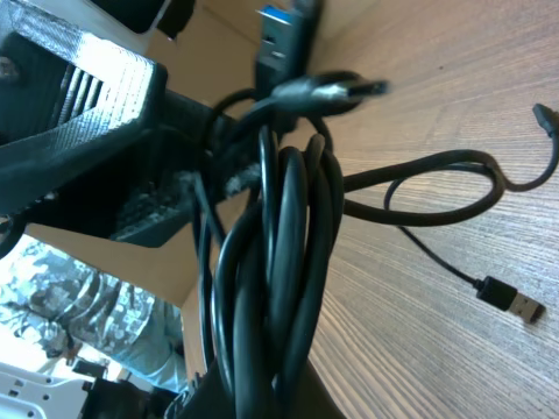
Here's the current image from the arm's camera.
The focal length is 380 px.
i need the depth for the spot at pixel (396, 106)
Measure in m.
0.466 m.
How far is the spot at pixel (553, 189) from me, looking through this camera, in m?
0.237 m.
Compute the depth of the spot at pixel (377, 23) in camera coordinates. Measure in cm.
67.4 cm.
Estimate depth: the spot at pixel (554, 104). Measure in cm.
26.7 cm.
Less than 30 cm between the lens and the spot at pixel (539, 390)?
Yes.
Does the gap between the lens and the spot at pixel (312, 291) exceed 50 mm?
Yes.
